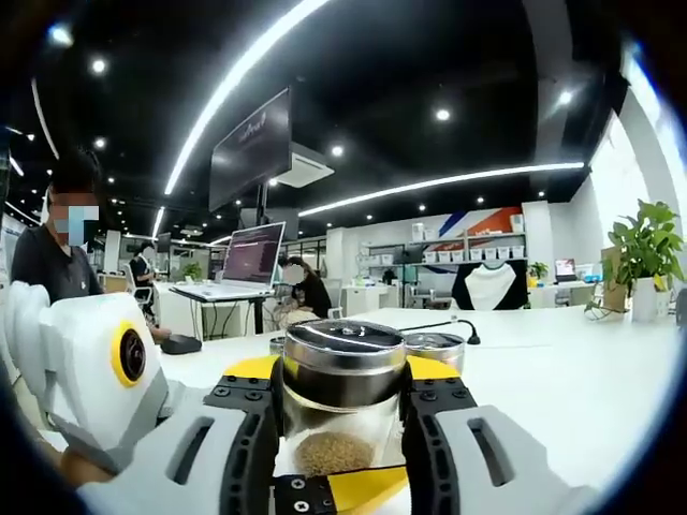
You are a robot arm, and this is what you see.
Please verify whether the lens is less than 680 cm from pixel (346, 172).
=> Yes.
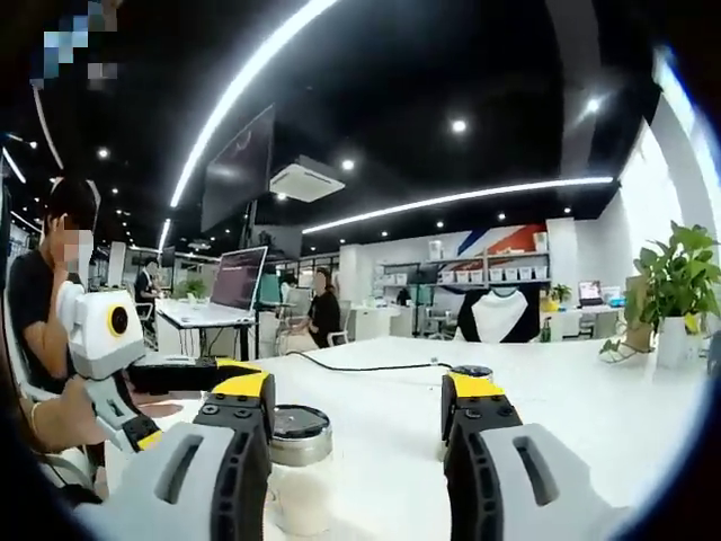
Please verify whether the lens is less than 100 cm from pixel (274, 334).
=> No.
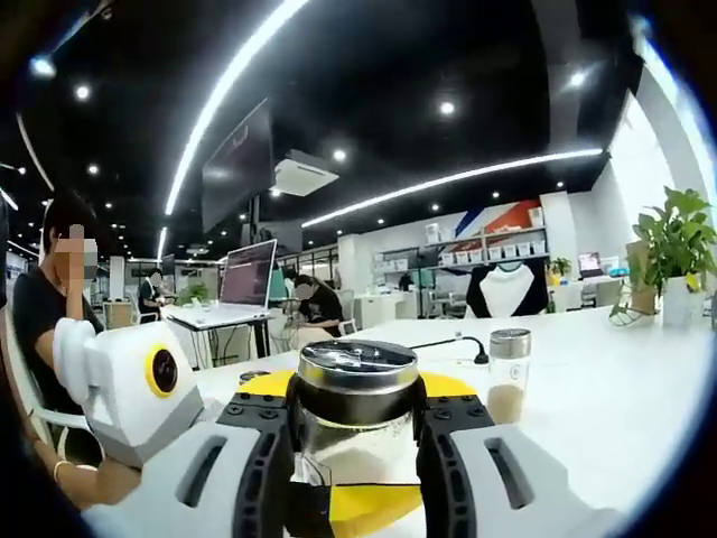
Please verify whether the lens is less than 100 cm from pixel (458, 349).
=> Yes.
